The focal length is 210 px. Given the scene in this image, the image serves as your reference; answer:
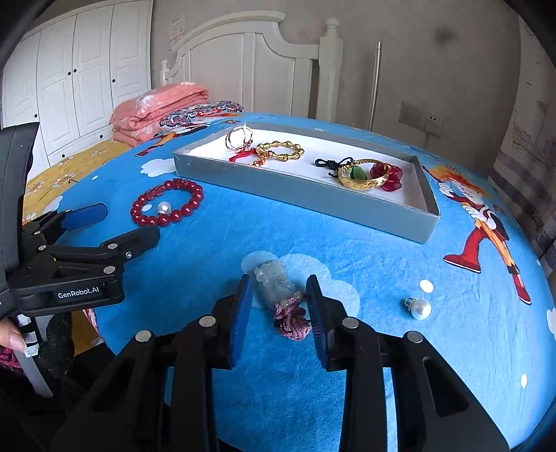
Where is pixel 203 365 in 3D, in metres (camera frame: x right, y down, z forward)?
(-0.022, 0.039, 0.050)

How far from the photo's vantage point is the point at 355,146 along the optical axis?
298mm

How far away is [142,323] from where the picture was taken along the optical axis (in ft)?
0.345

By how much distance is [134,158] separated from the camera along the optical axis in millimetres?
326

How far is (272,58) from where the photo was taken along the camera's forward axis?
2.506ft

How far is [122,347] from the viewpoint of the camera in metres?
0.089

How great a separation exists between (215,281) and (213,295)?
0.038 ft

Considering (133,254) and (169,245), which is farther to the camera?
(169,245)

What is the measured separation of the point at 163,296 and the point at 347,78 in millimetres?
936

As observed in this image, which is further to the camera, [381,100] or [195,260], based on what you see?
[381,100]

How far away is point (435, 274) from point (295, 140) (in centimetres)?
27.5

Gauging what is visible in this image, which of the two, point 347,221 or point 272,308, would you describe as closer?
point 272,308

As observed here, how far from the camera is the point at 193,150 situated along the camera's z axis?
0.851ft

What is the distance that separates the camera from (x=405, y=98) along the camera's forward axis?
59.0 centimetres

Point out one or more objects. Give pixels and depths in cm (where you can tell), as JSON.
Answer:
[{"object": "gold bangle", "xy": [365, 179]}, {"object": "grey tray", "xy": [295, 190], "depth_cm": 19.0}, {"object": "pink knotted cord", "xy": [292, 322]}, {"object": "pale jade pendant", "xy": [275, 280], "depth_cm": 11.9}]

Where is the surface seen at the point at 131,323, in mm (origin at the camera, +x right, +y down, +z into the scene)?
(-94, 60, 103)

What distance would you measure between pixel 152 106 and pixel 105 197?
979 millimetres

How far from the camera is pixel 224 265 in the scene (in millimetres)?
147
